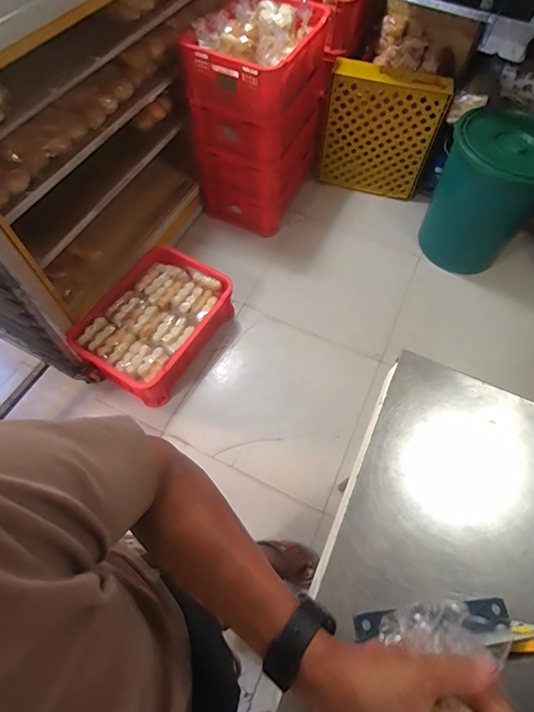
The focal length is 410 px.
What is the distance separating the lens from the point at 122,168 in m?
1.404

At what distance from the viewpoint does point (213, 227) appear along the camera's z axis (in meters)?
1.831

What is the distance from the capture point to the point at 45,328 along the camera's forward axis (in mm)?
1198

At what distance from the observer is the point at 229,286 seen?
1466mm

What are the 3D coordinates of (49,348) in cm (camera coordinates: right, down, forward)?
(-66.2, -2.7, 127.9)

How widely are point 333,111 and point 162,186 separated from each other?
77.2 centimetres

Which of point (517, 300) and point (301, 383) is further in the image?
point (517, 300)

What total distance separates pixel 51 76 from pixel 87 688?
1.243 meters

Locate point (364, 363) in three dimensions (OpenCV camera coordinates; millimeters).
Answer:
(358, 24, 1475)

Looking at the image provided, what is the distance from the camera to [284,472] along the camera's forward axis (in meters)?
1.370

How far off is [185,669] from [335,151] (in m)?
1.895

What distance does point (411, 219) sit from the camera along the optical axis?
1.848 m

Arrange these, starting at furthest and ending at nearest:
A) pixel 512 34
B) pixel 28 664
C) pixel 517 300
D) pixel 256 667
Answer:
pixel 517 300
pixel 512 34
pixel 256 667
pixel 28 664

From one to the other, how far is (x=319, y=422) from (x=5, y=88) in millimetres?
1263

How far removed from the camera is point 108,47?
1119 mm

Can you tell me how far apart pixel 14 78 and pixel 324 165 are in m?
1.310

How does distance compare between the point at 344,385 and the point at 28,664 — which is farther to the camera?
the point at 344,385

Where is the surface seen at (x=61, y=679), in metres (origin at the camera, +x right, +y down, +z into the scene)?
(-0.092, 0.145, 0.197)

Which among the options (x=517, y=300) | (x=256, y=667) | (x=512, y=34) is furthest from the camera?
(x=517, y=300)

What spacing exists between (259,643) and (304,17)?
1.804 metres

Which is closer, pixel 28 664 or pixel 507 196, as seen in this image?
pixel 28 664

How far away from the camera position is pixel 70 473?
23.9 cm

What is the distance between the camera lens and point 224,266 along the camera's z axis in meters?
1.844
